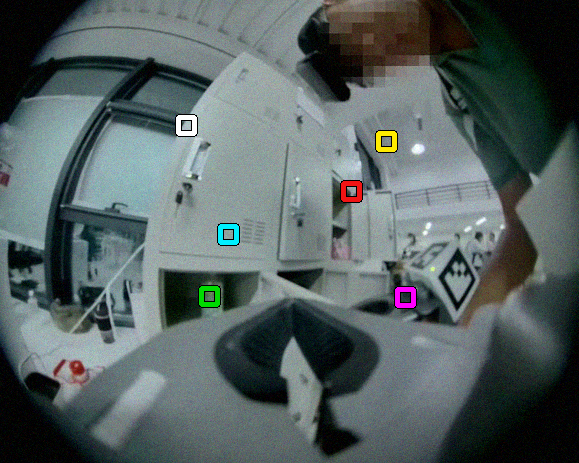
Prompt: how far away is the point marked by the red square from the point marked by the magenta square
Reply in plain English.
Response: About 30.4 inches, straight-line.

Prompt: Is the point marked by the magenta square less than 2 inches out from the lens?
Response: No.

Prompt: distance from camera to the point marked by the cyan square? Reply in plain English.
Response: Roughly 11.9 inches from the viewpoint.

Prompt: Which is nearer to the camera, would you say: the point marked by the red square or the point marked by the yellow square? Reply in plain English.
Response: That's the point marked by the red square.

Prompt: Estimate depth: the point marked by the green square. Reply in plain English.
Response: Somewhere near 13.8 inches.

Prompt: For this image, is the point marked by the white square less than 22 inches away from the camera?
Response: Yes.

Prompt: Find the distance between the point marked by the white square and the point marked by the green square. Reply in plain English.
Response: My estimate is 18.4 inches.

